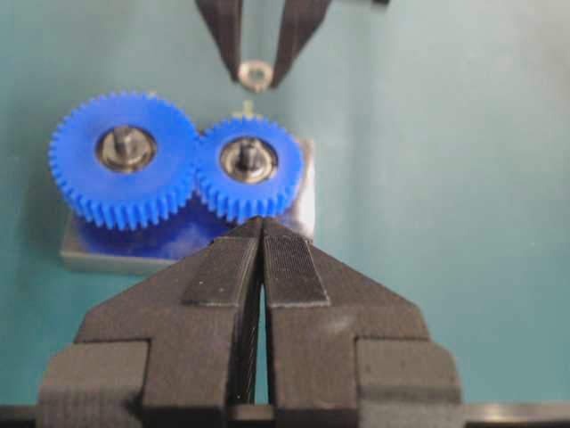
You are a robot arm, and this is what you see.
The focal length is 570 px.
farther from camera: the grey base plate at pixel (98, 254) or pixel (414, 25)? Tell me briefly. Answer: pixel (414, 25)
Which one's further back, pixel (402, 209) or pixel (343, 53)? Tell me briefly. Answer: Pixel (343, 53), it's more distant.
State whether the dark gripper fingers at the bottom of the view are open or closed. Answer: The gripper fingers are closed, with their tips together.
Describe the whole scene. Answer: Two blue toothed gears, one larger than the other, sit side by side on a metal base plate on a teal surface. Dark gripper fingers reach in from the bottom of the view, and another dark two-fingered tool at the top is by a small metal ring.
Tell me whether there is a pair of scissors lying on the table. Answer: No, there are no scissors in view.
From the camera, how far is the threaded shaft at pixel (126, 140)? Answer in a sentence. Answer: The camera is 11.8 in from the threaded shaft at pixel (126, 140).
